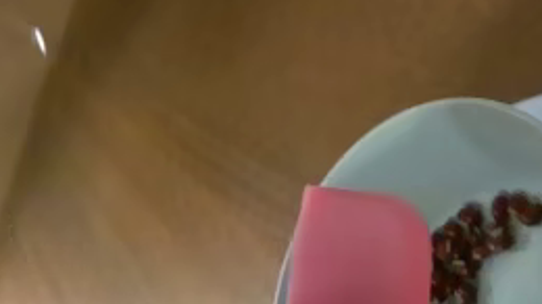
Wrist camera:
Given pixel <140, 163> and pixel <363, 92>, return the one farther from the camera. pixel <140, 163>
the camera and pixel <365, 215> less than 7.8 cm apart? no
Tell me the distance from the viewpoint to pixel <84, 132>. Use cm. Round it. 73 cm
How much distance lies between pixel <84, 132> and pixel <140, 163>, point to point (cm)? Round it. 18 cm
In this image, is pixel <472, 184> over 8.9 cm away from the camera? yes
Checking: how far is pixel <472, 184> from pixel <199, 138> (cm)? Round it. 31 cm
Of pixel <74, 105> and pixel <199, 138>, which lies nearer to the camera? pixel <199, 138>
